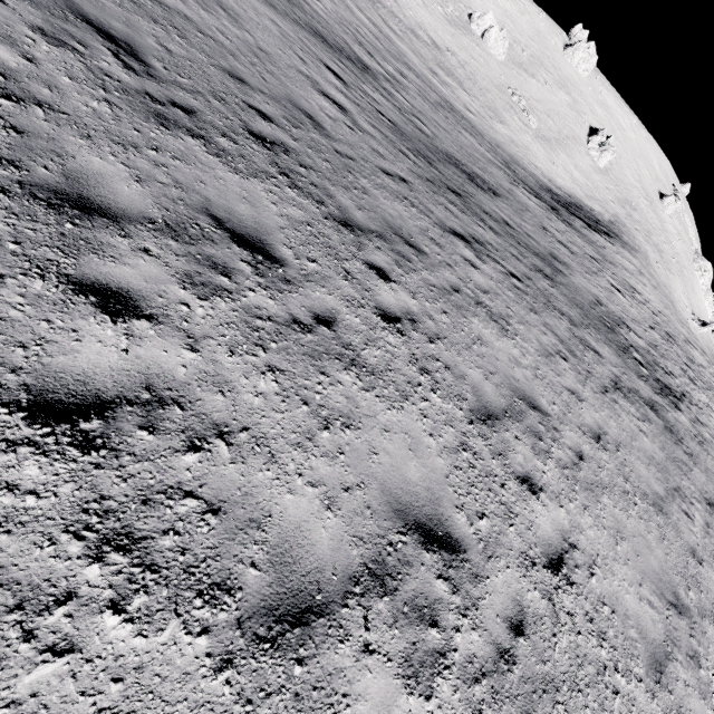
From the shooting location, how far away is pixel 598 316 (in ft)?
47.6

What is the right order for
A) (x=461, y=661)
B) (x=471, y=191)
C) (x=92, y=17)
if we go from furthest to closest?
(x=471, y=191) > (x=92, y=17) > (x=461, y=661)

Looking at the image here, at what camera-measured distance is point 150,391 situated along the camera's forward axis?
290cm

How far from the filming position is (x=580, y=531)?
5.61m

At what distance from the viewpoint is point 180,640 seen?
2.22m

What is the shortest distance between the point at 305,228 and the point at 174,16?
6026 mm

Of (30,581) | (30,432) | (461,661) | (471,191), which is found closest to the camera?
(30,581)

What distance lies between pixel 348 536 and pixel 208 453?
4.79 feet

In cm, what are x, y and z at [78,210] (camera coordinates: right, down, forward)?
(-266, -140, 341)

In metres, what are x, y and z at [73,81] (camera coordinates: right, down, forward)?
(-3.46, -3.35, 4.35)

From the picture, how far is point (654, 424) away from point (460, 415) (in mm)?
9619

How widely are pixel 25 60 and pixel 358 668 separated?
7.05m

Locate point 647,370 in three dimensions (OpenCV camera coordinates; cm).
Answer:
(1168, 56, 1435)

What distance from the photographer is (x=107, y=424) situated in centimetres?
260

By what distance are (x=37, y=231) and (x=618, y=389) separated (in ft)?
43.5

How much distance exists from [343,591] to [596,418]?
7.99 m

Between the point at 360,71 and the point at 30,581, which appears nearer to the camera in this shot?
the point at 30,581

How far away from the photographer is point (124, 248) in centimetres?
348

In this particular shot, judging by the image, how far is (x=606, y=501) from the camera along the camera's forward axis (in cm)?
664

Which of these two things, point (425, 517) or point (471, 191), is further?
point (471, 191)

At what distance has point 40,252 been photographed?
9.77 ft

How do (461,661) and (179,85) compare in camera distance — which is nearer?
(461,661)

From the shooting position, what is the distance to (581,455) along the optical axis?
23.0 feet
